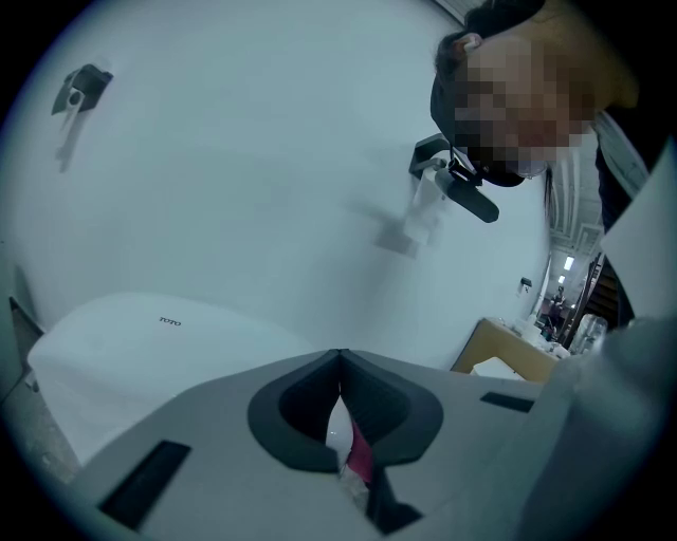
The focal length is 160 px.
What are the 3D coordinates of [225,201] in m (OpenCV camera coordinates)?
(-0.216, -0.137, 0.263)

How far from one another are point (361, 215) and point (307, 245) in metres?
0.14

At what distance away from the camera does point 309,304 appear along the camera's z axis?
14.82 inches

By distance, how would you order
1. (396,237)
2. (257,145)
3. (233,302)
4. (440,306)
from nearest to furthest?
(257,145) → (233,302) → (396,237) → (440,306)

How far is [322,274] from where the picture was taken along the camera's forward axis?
36.6 cm

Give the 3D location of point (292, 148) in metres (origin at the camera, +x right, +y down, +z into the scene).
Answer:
(-0.089, -0.250, 0.273)

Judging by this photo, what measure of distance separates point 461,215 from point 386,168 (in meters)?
0.35

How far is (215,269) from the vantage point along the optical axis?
0.29m

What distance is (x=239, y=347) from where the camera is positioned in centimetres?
34.7

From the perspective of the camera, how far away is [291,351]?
39.5 cm

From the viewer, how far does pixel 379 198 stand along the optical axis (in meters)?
0.36

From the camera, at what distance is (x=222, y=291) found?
0.30m

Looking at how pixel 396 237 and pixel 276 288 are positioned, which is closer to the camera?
pixel 276 288

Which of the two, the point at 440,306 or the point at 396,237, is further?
the point at 440,306

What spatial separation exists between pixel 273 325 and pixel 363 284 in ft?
0.81

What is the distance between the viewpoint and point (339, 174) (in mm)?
317

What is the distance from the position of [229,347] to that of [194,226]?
0.29 m
